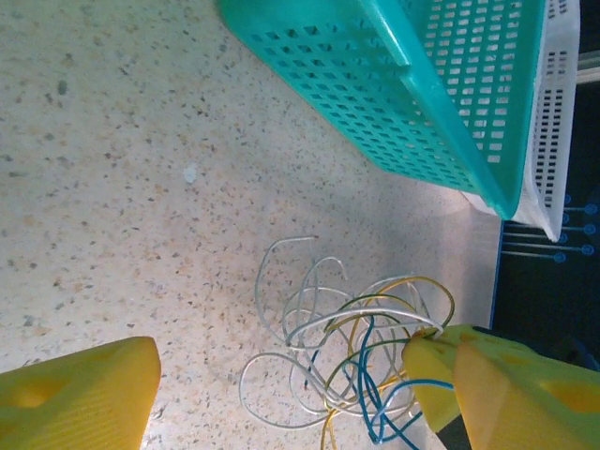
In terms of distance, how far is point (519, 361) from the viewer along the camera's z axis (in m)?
0.077

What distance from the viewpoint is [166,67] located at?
171 millimetres

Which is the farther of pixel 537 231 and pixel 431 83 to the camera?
pixel 537 231

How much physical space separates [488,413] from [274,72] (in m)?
0.205

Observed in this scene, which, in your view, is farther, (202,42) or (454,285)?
(454,285)

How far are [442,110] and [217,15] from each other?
0.126m

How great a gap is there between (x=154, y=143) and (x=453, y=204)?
1.336ft

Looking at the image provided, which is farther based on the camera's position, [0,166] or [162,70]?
[162,70]

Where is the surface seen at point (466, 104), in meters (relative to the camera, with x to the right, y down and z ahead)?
(0.142, -0.102, 0.309)

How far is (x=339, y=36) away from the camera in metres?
0.149

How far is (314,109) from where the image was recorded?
253mm

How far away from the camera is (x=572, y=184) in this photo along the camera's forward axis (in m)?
0.671

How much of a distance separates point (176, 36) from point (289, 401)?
232mm

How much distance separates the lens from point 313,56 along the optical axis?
0.575 feet

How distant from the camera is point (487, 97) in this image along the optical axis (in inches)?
11.90

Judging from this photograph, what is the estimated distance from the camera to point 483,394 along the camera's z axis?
0.260ft

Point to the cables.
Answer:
(352,361)

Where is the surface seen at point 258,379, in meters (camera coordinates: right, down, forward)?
(-0.026, 0.096, 0.227)
